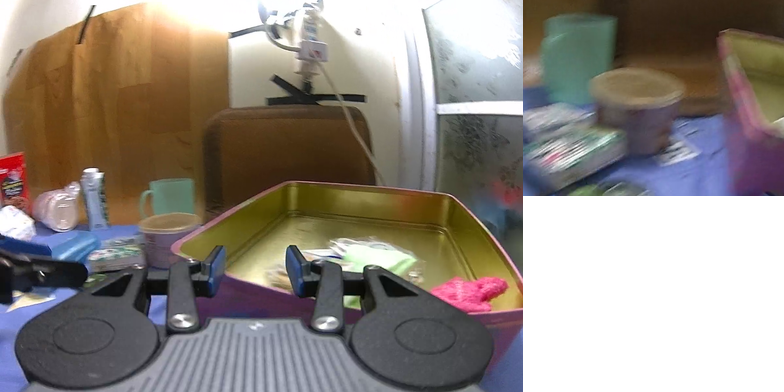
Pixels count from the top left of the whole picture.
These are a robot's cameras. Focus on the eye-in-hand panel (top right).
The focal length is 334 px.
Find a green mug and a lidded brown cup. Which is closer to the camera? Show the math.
Green mug: pixel (578, 56), depth ~ 36.7 cm
Lidded brown cup: pixel (636, 118), depth ~ 28.5 cm
Comparison: 28.5 < 36.7
Answer: lidded brown cup
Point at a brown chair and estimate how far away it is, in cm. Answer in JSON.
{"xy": [694, 2], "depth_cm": 49.6}
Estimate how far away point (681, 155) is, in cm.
30.9
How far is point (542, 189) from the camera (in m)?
0.24
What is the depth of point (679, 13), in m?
0.49
